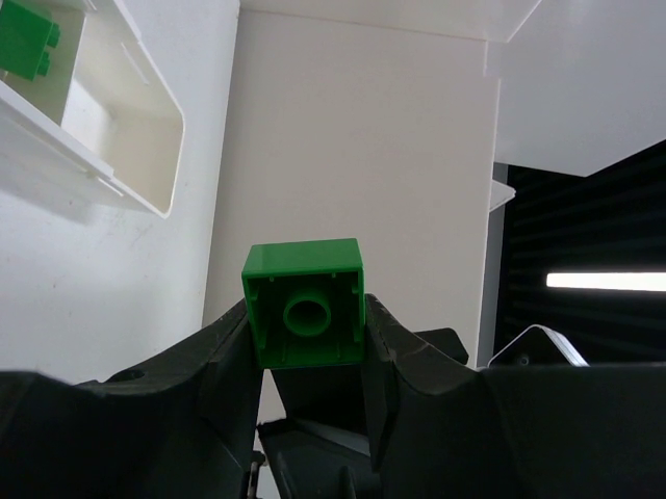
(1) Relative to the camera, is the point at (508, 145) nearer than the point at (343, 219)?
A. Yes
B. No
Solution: B
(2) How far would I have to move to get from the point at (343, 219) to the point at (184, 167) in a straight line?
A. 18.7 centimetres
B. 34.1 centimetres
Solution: B
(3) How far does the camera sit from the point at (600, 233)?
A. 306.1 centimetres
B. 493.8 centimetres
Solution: A
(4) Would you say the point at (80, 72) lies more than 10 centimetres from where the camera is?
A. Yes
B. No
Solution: A
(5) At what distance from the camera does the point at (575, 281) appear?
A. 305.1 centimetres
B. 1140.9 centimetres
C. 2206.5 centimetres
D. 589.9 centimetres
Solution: A
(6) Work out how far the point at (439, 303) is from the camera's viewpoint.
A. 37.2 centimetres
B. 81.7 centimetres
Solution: B
